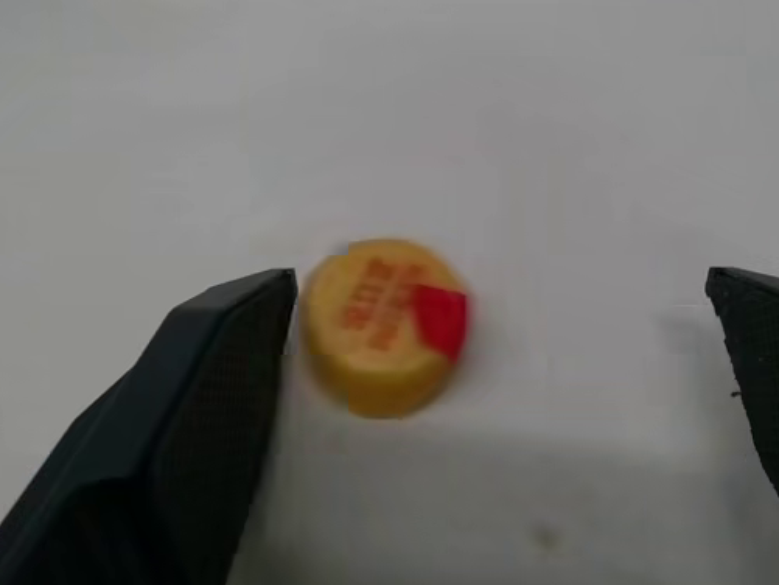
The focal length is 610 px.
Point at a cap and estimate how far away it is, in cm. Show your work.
Location: (384, 324)
Endpoints: (384, 238), (384, 417)
Span in the image = 417 - 238 = 179 px
Actual span ≈ 2.9 cm
Depth = focal length · actual span / span in the image = 610 · 2.9 / 179 = 9.9 cm
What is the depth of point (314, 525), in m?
0.087
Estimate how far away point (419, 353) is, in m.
0.092
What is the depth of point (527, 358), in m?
0.104
